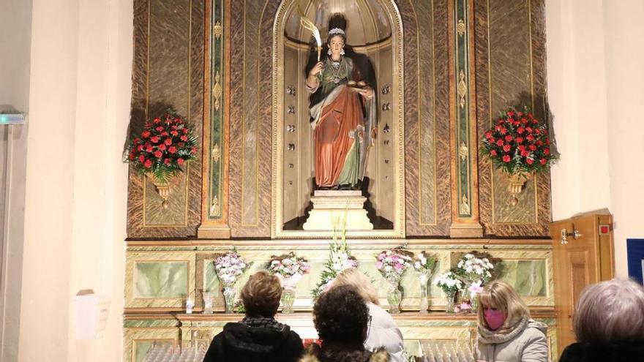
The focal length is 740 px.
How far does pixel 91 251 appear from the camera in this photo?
26.5 ft

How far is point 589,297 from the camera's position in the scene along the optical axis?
2.74 meters

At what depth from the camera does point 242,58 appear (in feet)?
30.3

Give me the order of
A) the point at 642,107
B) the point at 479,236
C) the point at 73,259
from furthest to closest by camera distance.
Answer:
the point at 479,236 → the point at 73,259 → the point at 642,107

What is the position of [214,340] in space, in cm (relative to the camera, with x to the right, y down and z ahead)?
(-55, 82, 384)

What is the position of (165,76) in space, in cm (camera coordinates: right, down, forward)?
(-193, -128, 914)

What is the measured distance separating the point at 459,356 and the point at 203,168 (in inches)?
187

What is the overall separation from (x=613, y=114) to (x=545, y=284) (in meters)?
2.72

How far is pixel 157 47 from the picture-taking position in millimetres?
9180

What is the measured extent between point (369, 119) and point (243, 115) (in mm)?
1631

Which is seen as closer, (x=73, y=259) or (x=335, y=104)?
(x=73, y=259)

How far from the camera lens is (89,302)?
756 centimetres

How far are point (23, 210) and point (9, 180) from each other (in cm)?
29

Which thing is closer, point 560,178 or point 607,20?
point 607,20

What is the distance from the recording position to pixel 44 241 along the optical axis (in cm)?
677

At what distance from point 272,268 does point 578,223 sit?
3365 millimetres

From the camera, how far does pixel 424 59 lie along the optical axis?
30.1 ft

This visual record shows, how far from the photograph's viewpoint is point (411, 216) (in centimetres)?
897

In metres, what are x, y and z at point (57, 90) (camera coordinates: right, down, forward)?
(-2.48, -0.85, 6.97)

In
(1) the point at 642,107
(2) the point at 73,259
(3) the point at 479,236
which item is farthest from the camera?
(3) the point at 479,236

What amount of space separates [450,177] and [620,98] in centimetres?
278

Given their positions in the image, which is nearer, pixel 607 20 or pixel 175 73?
pixel 607 20

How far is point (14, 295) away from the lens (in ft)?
20.9
